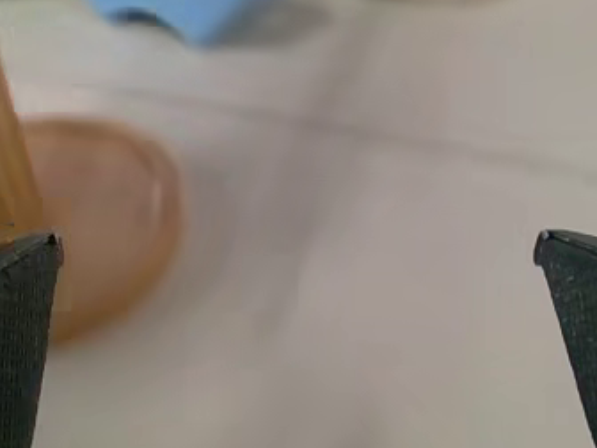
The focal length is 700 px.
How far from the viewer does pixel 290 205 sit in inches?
10.08

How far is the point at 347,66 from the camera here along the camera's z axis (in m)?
0.342

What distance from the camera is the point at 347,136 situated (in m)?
0.291

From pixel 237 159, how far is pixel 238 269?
2.65 inches

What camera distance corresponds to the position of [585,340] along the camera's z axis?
0.093 m

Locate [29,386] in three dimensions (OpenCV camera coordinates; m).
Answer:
(-0.033, 0.020, 0.083)

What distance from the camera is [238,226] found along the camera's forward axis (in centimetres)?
24.8

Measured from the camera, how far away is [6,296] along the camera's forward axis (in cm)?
7.8

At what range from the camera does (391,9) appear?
0.392 m

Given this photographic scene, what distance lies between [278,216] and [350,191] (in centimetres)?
3.0

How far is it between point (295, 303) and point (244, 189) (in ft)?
0.217

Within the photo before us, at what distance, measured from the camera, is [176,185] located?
239mm

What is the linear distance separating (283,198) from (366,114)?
0.221 ft

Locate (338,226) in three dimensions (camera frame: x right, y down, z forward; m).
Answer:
(0.013, 0.001, 0.245)

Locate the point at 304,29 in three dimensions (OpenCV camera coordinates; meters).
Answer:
(0.003, -0.104, 0.376)

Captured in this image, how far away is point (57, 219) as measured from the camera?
230 millimetres

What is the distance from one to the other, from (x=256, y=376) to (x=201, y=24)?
20.0 centimetres

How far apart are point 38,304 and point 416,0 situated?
1.158 ft
